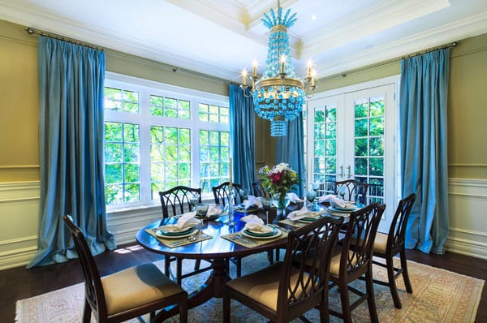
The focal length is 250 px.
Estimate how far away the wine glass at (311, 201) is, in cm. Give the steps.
Opposite edges: (310, 189), (311, 210)
Real size ≈ 21.0 cm
Size in the image = √((311 − 310)² + (210 − 189)²) = 21 px
Depth = focal length × real size ÷ size in the image = 250 × 21.0 ÷ 21 = 250.0 cm
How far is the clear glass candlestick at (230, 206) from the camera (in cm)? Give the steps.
Opposite edges: (230, 191), (230, 226)
Real size ≈ 29.4 cm
Size in the image = 226 − 191 = 35 px
Depth = focal length × real size ÷ size in the image = 250 × 29.4 ÷ 35 = 210.0 cm
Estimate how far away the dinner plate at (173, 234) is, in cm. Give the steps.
Opposite edges: (154, 234), (196, 232)
Real size ≈ 28.5 cm
Size in the image = √((196 − 154)² + (234 − 232)²) = 42 px
Depth = focal length × real size ÷ size in the image = 250 × 28.5 ÷ 42 = 169.6 cm
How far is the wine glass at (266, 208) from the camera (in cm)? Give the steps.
Opposite edges: (261, 196), (268, 223)
Real size ≈ 24.6 cm
Size in the image = √((268 − 261)² + (223 − 196)²) = 28 px
Depth = focal length × real size ÷ size in the image = 250 × 24.6 ÷ 28 = 219.6 cm
